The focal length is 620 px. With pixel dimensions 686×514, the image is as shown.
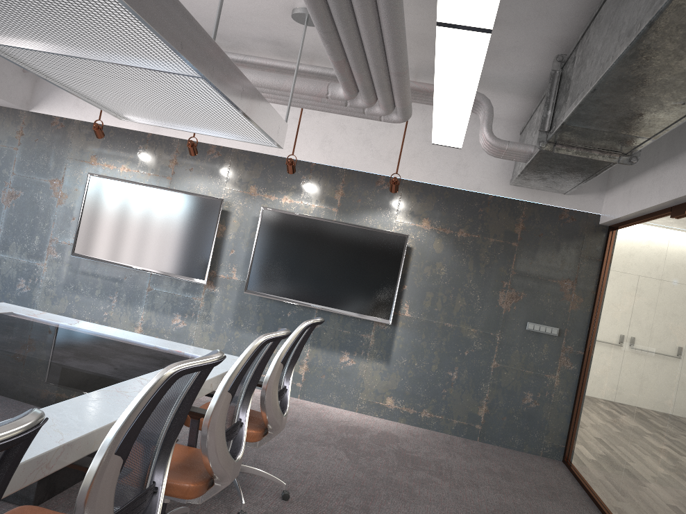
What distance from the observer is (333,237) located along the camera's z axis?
21.4 ft

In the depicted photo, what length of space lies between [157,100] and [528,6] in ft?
8.06

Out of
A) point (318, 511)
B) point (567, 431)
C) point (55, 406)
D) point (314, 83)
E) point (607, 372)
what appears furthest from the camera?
point (567, 431)

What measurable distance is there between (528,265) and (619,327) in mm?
1219

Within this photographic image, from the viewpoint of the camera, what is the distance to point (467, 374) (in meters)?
6.40

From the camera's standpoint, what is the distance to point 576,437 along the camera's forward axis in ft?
19.7

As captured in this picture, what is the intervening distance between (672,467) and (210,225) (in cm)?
482

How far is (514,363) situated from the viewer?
6.35m

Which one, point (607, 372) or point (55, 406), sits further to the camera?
point (607, 372)

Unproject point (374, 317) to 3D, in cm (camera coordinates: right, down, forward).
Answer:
(33, 63, 642)

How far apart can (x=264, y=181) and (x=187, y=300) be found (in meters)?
1.58

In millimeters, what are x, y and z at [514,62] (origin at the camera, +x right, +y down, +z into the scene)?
(1357, -1540, 4862)

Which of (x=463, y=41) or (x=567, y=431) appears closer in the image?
(x=463, y=41)

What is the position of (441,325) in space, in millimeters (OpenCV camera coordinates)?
(1037, 721, 6456)

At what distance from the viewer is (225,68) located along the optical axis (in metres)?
3.31

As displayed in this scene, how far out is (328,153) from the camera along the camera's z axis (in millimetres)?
6697

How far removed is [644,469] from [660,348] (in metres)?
0.85

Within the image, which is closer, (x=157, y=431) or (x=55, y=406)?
(x=157, y=431)

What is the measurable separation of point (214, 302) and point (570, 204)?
3930mm

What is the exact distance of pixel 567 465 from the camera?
237 inches

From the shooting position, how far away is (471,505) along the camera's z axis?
4424mm

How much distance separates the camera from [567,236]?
20.7 feet

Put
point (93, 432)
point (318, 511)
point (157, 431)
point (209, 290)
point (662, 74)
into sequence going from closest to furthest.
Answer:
point (157, 431)
point (93, 432)
point (662, 74)
point (318, 511)
point (209, 290)
